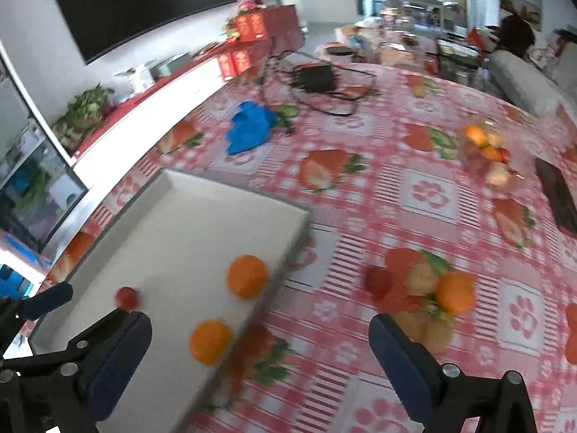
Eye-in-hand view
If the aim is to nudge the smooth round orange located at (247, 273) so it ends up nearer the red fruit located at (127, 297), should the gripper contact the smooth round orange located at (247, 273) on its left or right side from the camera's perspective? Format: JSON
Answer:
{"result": "right"}
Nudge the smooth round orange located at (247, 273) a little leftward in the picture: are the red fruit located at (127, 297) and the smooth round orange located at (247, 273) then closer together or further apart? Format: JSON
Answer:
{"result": "closer together"}
